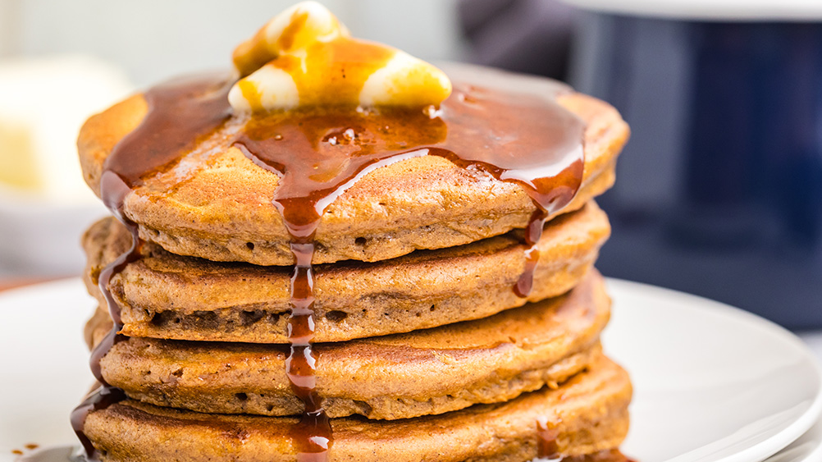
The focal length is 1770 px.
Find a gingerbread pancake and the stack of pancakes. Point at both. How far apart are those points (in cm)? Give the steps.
Gingerbread pancake: at (363, 212), depth ≈ 33.9 cm
Stack of pancakes: at (374, 325), depth ≈ 35.1 cm
Difference in the image plane ≈ 2.2 cm
Depth difference = 35.1 - 33.9 = 1.2 cm
Total distance = sqrt(difference in the image plane^2 + depth difference^2) = sqrt(2.2^2 + 1.2^2) = 2.5 cm
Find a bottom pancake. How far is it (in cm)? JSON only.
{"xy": [358, 441], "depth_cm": 35.0}
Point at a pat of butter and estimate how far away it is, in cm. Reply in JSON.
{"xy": [328, 68], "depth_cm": 36.4}
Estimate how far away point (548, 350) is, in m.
0.37
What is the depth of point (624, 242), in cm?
51.4
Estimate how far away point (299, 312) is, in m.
0.34
